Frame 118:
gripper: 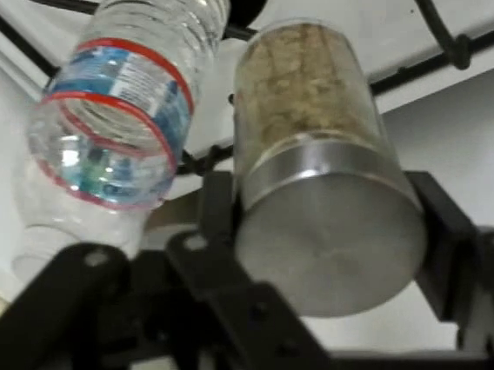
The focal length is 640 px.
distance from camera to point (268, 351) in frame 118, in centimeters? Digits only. 8.9
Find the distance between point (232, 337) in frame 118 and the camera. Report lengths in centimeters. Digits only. 9.2
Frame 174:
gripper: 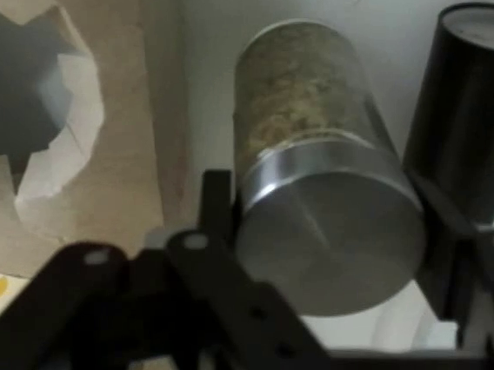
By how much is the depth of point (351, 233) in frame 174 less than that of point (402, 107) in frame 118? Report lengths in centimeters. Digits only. 27.5
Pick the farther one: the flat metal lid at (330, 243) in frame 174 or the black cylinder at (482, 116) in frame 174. black cylinder
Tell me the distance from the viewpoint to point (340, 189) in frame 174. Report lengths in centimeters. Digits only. 14.4
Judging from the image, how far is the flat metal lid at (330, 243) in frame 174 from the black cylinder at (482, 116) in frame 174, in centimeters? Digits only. 9.9
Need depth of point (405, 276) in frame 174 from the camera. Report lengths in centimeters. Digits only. 15.6
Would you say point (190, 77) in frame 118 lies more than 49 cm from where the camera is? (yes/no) No
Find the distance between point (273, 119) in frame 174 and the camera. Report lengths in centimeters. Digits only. 16.7
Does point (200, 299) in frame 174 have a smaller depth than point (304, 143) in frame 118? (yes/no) Yes
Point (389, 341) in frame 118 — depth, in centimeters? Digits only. 40.4
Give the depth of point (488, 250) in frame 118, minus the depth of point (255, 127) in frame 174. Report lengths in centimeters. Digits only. -4.2
